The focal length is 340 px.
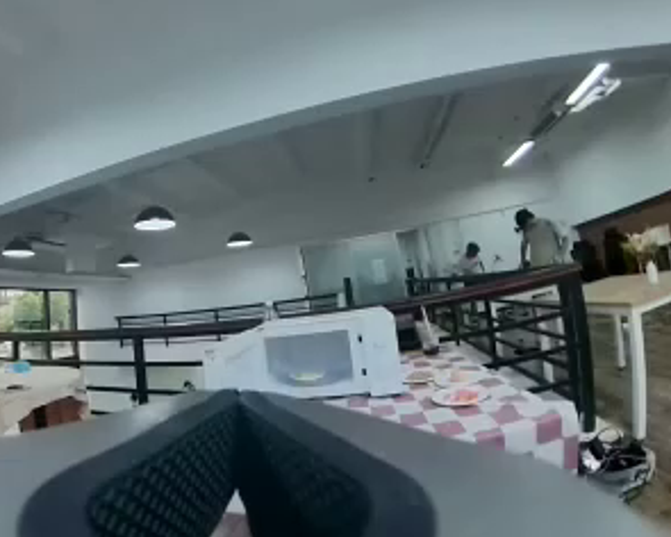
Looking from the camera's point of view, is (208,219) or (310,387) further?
(208,219)

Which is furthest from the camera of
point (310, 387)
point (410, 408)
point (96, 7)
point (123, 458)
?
point (96, 7)

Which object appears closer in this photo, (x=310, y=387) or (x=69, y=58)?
(x=310, y=387)

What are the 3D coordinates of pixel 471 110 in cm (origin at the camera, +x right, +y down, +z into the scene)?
(190.9, -202.3, 434.8)

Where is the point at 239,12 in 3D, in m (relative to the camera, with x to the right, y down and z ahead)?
(-0.568, -1.759, 1.894)

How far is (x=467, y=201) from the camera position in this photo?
5796 mm

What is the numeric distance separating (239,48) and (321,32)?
0.553m

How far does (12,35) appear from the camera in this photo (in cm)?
154.2

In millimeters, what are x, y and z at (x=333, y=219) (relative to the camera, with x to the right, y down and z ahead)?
(-24, -822, 5857)

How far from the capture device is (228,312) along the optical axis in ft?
19.125

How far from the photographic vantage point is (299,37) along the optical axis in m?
1.885

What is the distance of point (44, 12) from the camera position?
4.994 ft

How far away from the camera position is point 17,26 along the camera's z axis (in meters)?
1.493

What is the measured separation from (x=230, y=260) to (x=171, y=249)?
3.906 feet

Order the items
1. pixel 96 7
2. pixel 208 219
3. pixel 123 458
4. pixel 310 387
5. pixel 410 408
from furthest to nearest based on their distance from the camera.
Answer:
1. pixel 208 219
2. pixel 96 7
3. pixel 310 387
4. pixel 410 408
5. pixel 123 458

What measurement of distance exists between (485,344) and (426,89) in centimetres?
252.3

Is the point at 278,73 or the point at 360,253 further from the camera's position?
the point at 360,253

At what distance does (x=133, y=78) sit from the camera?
1.955 m

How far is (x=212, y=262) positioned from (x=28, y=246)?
312.6 cm

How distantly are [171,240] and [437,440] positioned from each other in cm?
651.6

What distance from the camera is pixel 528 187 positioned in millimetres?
5753

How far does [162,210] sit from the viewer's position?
3.554m

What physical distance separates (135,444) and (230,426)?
1.45 inches
